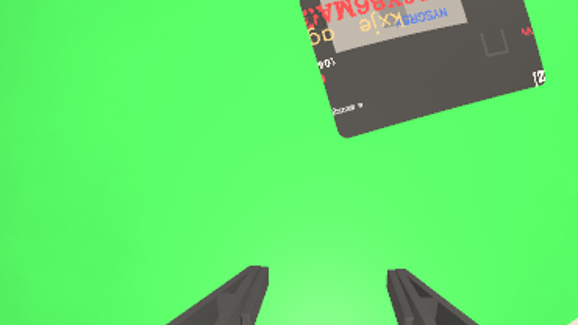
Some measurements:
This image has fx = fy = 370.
**Question:** Relative to where the hand is now, is the card left or right?
**Answer:** right

**Question:** Relative to where the hand is now, is the spot at (263,127) left or right?
**Answer:** left

**Question:** How far do you have to raise or lower the gripper, in its own frame, to point straight at the card? Use centimetres.
**Answer:** 7.4 up

